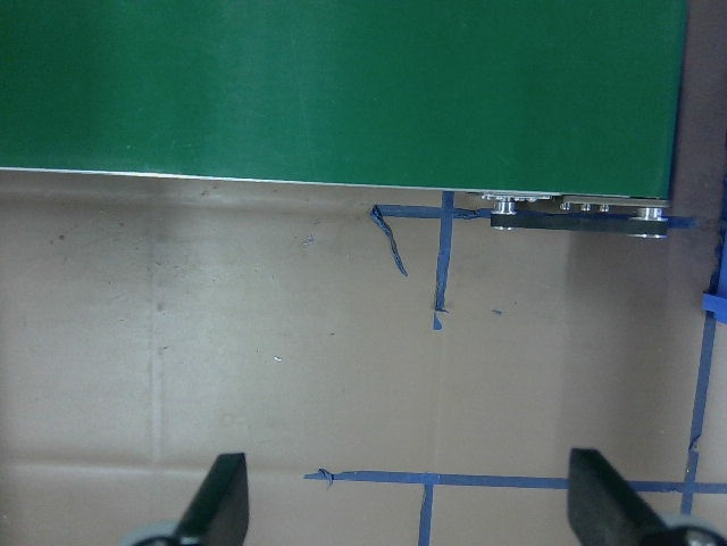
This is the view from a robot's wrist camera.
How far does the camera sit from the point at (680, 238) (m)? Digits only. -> 0.457
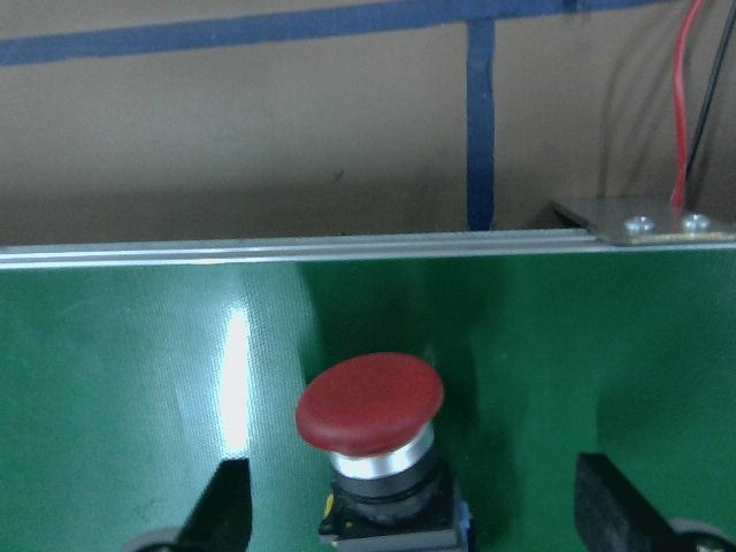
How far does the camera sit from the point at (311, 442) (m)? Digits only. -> 0.135
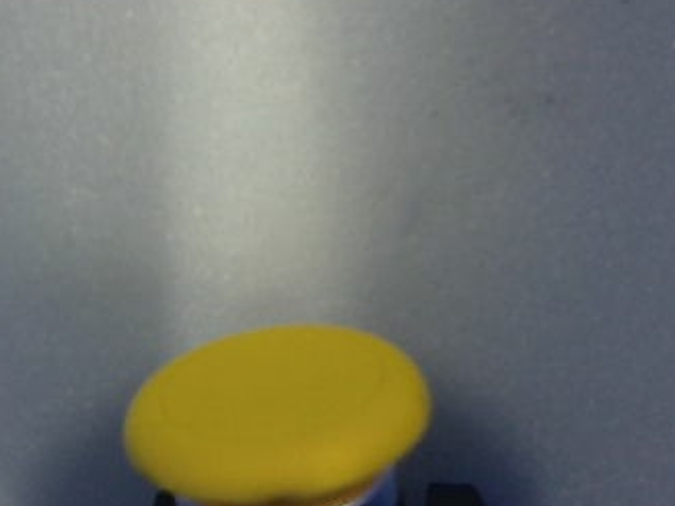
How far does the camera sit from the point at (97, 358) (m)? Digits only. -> 0.148
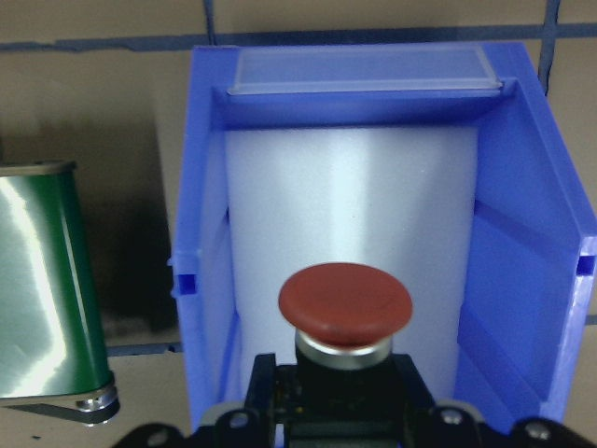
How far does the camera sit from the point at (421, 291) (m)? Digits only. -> 0.320
